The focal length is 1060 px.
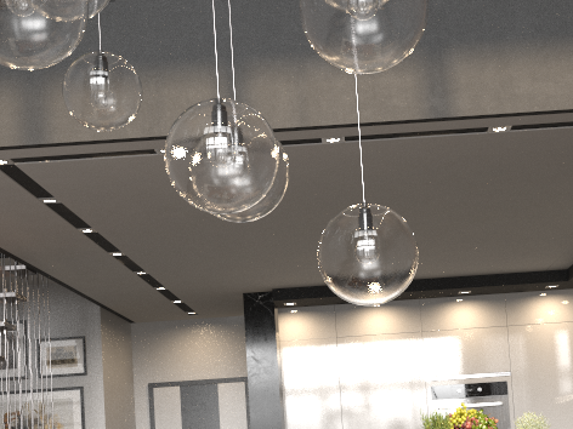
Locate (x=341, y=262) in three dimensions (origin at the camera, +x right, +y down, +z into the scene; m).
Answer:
(0.13, 0.11, 2.40)

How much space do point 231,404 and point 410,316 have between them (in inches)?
82.9

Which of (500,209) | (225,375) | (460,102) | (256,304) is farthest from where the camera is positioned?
(225,375)

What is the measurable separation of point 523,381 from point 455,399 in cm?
61

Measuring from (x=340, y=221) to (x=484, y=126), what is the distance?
241 cm

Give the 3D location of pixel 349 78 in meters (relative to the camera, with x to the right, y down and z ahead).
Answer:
(0.27, -0.57, 4.62)

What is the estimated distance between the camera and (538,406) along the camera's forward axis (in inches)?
348

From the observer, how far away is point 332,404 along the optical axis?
8979mm

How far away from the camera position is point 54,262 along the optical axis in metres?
7.19

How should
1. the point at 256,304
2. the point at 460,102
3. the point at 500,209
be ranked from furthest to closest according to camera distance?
the point at 256,304 > the point at 500,209 > the point at 460,102

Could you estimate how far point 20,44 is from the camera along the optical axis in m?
2.01

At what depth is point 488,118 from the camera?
4.59 meters

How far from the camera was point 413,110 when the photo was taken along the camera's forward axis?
4.57 metres

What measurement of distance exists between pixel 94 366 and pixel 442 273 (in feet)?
10.0

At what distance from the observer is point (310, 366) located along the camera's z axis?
9.07 m

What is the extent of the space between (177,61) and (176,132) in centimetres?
254

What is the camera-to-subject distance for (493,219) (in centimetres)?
660

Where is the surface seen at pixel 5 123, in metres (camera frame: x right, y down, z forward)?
(-1.18, -0.37, 4.69)

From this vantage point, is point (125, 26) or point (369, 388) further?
point (369, 388)

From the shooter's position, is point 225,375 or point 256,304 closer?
point 256,304

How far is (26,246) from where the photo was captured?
666 cm

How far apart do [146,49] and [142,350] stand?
5.98 m

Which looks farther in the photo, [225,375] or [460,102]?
[225,375]
